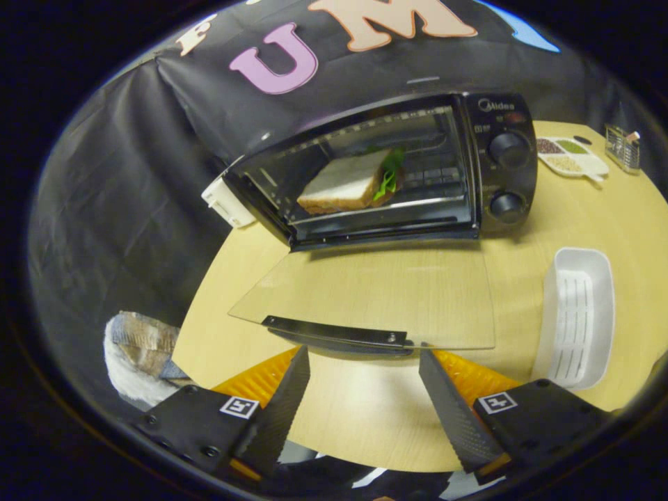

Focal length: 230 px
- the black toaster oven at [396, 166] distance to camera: 232 mm
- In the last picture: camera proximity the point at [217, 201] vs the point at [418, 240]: the point at [418, 240]
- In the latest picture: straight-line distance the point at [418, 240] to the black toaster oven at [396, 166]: 100 mm
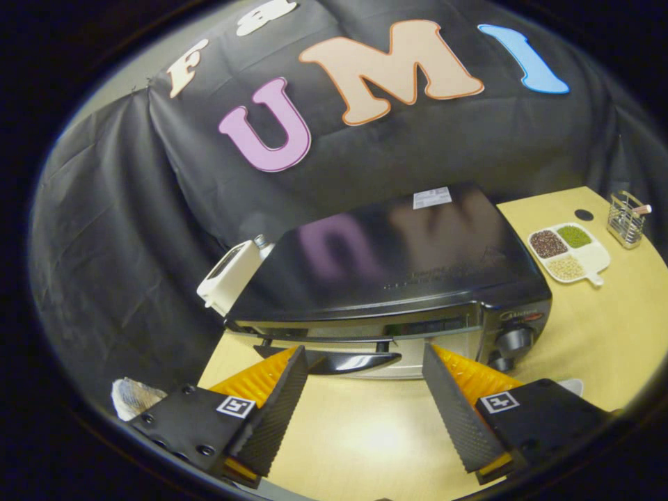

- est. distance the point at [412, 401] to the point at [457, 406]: 224 mm
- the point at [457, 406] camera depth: 61 mm
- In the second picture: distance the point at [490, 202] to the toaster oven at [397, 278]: 142 mm
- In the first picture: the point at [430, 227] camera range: 239 mm
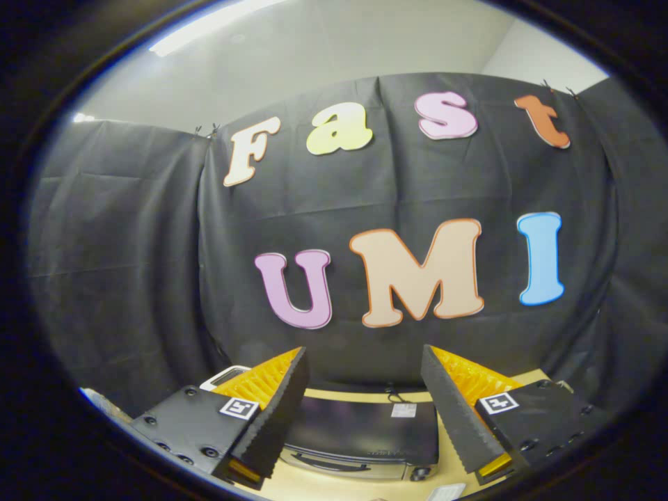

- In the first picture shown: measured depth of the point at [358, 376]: 215 mm
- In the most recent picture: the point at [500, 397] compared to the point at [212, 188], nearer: the point at [500, 397]
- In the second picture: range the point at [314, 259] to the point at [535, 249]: 382 mm
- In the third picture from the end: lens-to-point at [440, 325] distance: 206 mm
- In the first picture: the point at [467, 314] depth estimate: 197 mm
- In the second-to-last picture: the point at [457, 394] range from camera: 67 mm
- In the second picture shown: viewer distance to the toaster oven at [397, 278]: 163 mm
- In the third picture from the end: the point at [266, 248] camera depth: 448 mm
